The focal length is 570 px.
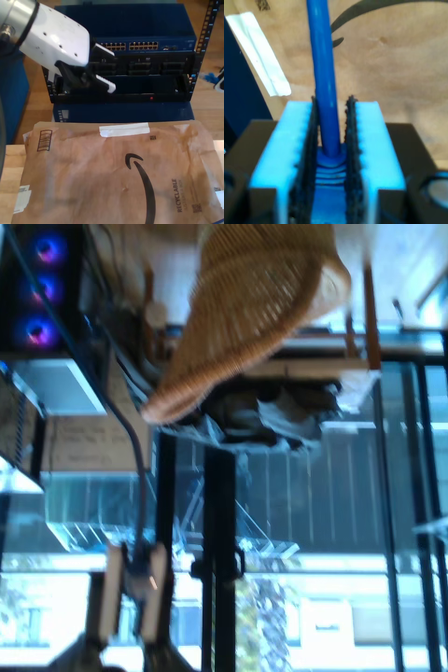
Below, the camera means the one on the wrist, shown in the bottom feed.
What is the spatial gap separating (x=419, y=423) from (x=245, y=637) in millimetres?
1306

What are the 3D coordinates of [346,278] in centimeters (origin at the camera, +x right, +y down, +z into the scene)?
(31.4, -43.3, 147.1)

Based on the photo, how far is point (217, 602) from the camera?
2.413 metres

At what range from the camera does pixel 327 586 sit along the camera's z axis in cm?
270.5

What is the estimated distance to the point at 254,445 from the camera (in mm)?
1983

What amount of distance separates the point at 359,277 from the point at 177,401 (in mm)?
1081

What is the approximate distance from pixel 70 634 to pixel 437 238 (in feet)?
7.260

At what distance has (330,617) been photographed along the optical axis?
8.749 ft

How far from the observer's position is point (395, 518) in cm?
266.4

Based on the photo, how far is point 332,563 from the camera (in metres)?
2.725

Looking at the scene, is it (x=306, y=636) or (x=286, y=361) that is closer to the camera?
(x=286, y=361)

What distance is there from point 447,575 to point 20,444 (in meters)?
1.846

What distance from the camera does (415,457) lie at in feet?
8.845

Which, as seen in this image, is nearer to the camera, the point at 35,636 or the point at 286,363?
the point at 286,363

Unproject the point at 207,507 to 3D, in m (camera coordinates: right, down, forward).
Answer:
(-0.074, 0.267, 2.556)

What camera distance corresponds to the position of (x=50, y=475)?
2301 millimetres

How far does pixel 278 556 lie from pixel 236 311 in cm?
172.6

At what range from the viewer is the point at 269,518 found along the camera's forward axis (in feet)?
9.193

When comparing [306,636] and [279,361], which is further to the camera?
[306,636]

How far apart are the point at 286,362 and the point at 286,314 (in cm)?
69.9

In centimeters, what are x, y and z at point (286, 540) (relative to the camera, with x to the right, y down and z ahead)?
(30.3, 44.9, 277.7)
